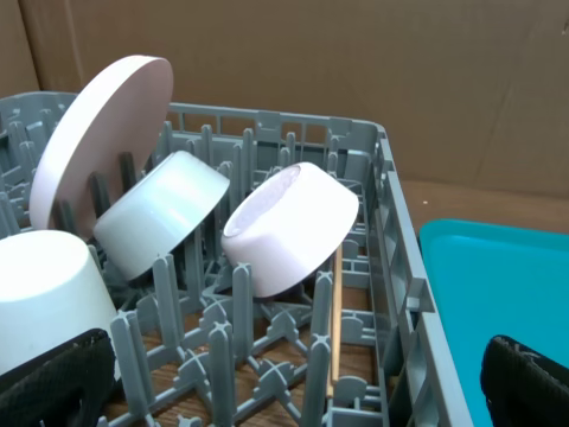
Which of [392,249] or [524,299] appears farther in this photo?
[524,299]

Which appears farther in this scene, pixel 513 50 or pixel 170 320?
pixel 513 50

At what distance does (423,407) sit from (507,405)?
11.0cm

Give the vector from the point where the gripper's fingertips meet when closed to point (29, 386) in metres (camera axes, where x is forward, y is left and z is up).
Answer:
(-0.027, 0.047, 0.004)

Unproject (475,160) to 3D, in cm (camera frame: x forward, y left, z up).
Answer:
(56.9, -28.9, 8.0)

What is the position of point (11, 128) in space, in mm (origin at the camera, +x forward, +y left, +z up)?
(506, 352, 109)

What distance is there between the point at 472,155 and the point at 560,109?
4.93 inches

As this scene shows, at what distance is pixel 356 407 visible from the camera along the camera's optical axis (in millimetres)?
244

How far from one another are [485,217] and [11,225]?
55.4 cm

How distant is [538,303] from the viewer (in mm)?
358

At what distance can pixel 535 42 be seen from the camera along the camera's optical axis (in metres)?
0.479

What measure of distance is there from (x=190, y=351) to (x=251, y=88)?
42.7cm

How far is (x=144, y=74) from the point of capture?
291 mm

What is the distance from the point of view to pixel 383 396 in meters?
0.246

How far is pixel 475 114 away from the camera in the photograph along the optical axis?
0.537m

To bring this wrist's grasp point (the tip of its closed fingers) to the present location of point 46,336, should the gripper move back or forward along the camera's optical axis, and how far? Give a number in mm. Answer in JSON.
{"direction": "forward", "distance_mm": 95}

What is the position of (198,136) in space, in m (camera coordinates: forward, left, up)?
(0.539, 0.119, 0.106)

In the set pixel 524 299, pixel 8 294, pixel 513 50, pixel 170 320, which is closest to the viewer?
pixel 8 294

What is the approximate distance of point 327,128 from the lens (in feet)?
1.676

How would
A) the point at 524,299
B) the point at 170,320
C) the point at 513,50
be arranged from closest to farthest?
1. the point at 170,320
2. the point at 524,299
3. the point at 513,50

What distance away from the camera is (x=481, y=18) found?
47.9cm

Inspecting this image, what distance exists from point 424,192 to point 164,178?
404mm

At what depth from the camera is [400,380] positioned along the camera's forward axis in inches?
8.69

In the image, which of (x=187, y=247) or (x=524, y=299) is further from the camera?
(x=524, y=299)

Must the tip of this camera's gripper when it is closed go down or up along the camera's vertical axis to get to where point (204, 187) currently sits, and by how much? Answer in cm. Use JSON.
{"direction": "up", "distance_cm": 5.3}

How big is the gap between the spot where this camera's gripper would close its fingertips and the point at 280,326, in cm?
20.4

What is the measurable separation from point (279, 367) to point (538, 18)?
519 mm
